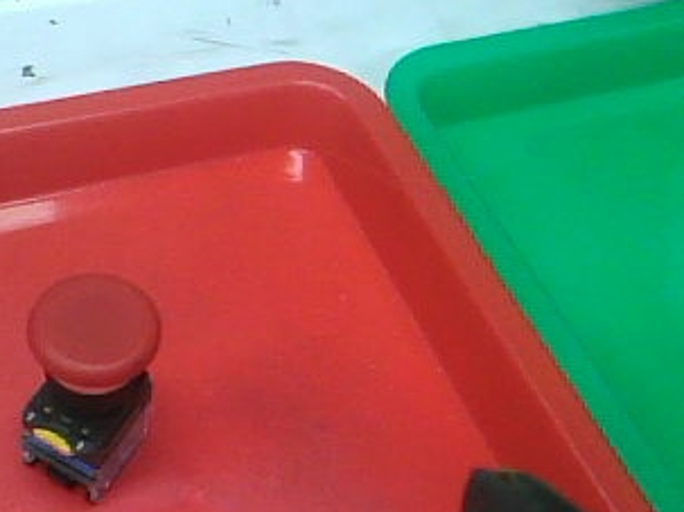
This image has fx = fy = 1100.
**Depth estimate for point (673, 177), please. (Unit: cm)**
51.4 centimeters.

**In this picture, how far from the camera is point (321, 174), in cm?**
46.7 centimeters.

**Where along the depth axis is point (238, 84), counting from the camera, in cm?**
45.5 centimeters.

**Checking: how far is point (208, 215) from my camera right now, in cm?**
44.3 centimeters.

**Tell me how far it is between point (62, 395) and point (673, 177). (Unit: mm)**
308 millimeters.

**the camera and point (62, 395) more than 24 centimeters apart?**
Yes.

